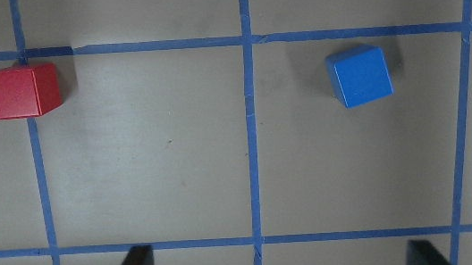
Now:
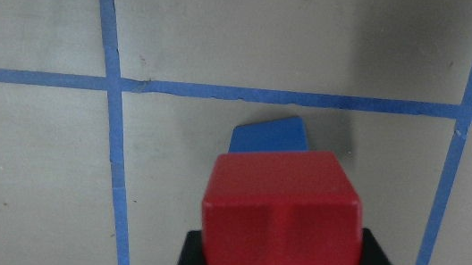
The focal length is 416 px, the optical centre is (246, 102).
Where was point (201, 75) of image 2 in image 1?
[301, 25]
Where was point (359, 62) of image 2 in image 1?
[397, 3]
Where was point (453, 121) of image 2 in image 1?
[460, 33]
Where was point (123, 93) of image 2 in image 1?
[253, 45]
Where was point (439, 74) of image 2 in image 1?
[445, 4]
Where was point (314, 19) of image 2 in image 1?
out of view
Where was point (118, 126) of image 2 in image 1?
[249, 68]
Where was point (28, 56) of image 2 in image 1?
[191, 29]
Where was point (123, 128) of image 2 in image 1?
[253, 70]
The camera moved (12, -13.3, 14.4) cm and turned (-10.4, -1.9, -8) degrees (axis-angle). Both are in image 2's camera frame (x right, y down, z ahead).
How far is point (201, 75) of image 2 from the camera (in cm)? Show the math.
Match in image 1: (301, 25)
Lens distortion: small
Without the rotation = (301, 25) rotated by (10.4, 1.9, 8) degrees = (335, -47)
Parallax in x = 335 - 201 = 134 px
Pixels from centre = 335 - 246 = 89 px
Depth = (focal length · move right - pixels from centre · move ahead) / parallax = (416 · 12 - 89 · 14.4) / 134 = (4992 - 1281.6) / 134 = 3710.4 / 134 = 27.7 cm
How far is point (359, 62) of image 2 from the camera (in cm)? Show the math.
Match in image 1: (397, 3)
Lens distortion: small
Without the rotation = (397, 3) rotated by (10.4, 1.9, 8) degrees = (441, -58)
Parallax in y = -58 - 62 = -120 px
Pixels from centre = -58 - 102 = -160 px
Depth = (focal length · move down - pixels from centre · move ahead) / parallax = (416 · (-13.3) - (-160) · 14.4) / (-120) = (-5532.8 - (-2304)) / (-120) = -3228.8 / (-120) = 26.9 cm
